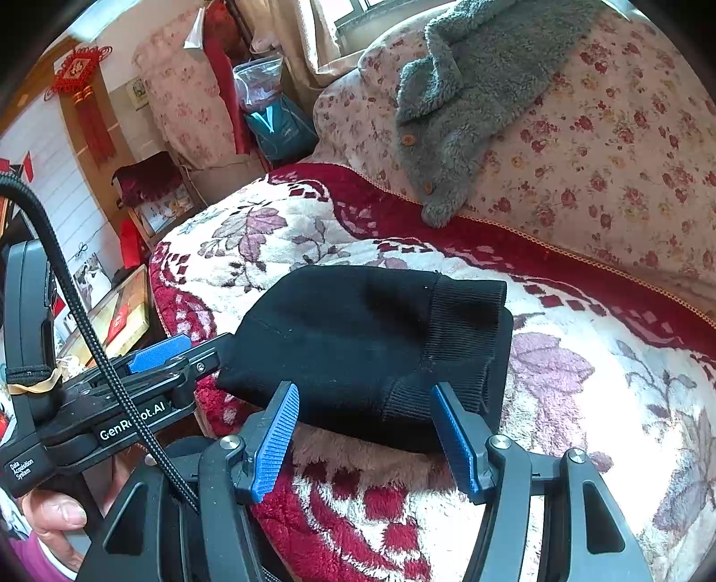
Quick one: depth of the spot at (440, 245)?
421 mm
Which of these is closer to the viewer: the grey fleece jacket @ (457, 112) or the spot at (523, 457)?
The spot at (523, 457)
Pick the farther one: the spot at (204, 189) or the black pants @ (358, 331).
The spot at (204, 189)
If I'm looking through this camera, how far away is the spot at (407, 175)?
507 mm
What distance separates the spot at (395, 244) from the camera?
458 mm
